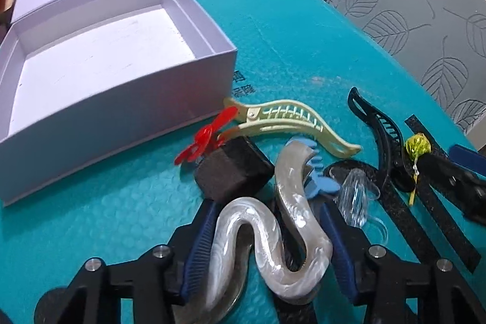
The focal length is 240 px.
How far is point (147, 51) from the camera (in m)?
0.21
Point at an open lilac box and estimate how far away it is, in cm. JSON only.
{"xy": [119, 128], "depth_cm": 13.7}
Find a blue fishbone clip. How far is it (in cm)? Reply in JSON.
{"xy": [318, 183], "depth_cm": 16.0}
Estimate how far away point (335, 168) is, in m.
0.18
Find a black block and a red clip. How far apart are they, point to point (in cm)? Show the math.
Black block: pixel (232, 171), depth ≈ 12.8 cm
Red clip: pixel (205, 140), depth ≈ 14.1 cm
Offset in the image plane ≈ 2.5 cm
Depth offset = 14.1 - 12.8 = 1.3 cm
Straight-line distance = √(offset in the image plane² + depth offset²) = √(2.5² + 1.3²) = 2.8 cm
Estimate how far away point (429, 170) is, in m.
0.15
